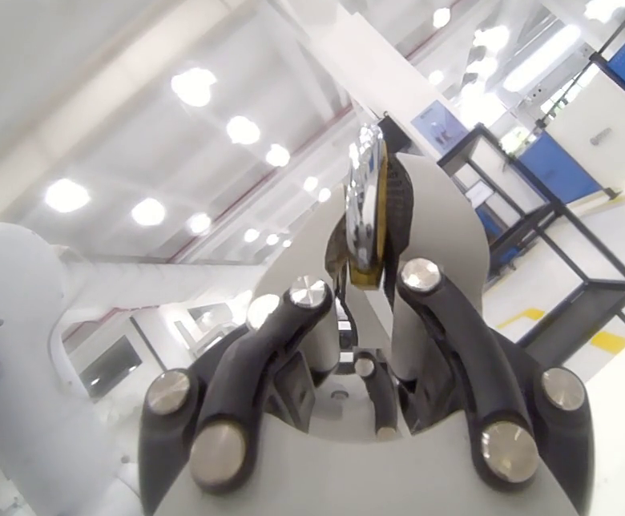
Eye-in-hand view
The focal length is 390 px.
Along the camera's viewing axis, the spot at pixel (156, 245) is 17 ft out.
Seen from the camera, the spot at pixel (114, 56) lies at a depth of 9 ft.
Along the camera's viewing axis, the spot at pixel (172, 25) is 9 ft out.
Out of the spot at pixel (220, 185) and the spot at pixel (212, 10), the one further from the camera is the spot at pixel (220, 185).
